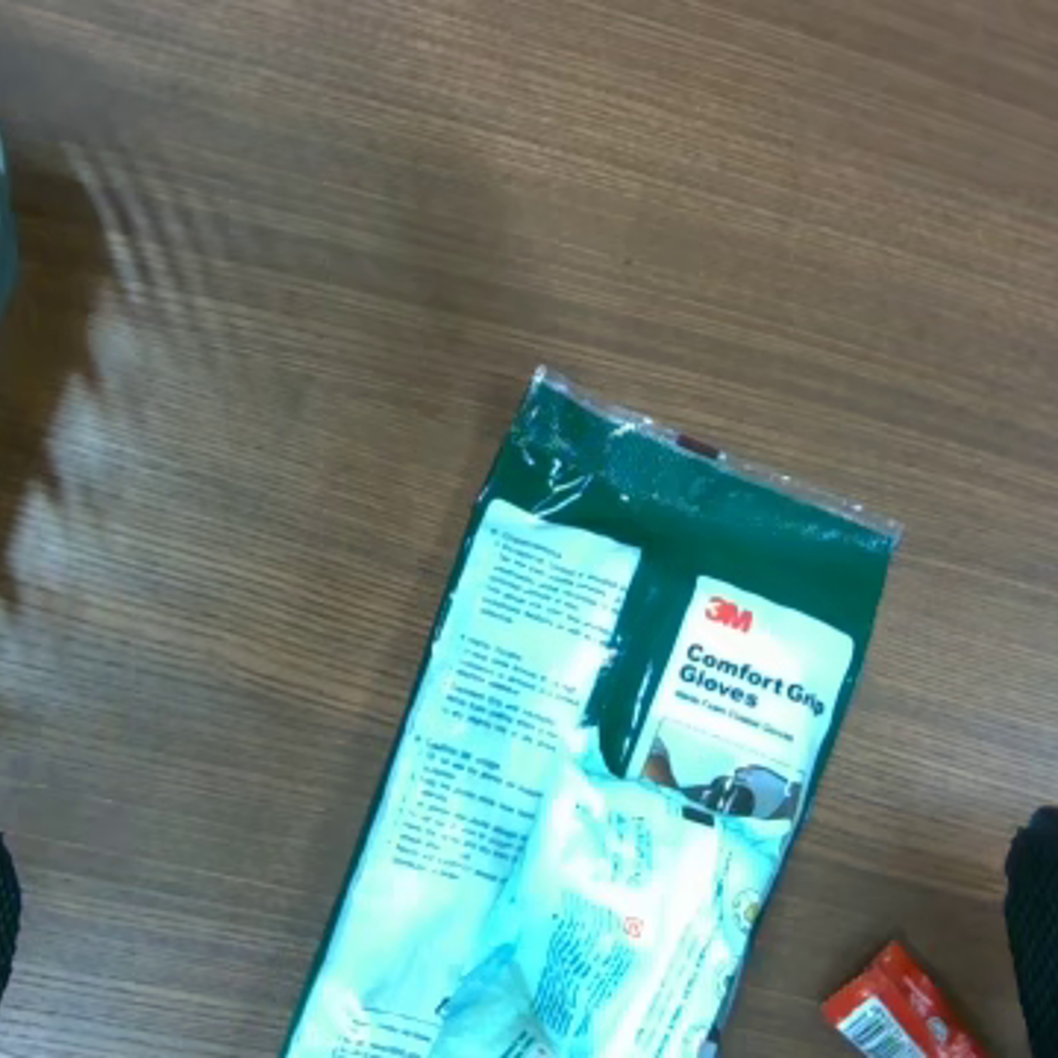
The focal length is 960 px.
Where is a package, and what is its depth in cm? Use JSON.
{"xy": [650, 630], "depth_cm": 30.0}
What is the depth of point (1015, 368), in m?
0.35
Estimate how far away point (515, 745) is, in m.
0.29
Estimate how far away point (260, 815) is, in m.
0.29
